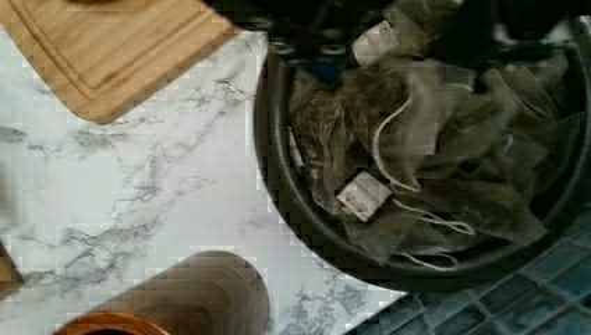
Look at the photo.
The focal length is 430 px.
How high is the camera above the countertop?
approximately 335 mm
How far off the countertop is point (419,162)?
approximately 160 mm
